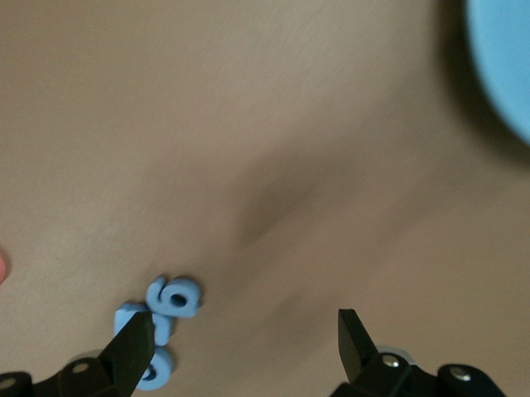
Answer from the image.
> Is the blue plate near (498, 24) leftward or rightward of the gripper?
Right
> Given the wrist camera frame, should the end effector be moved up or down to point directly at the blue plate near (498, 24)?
Up
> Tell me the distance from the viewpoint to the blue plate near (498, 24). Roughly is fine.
Around 18 centimetres
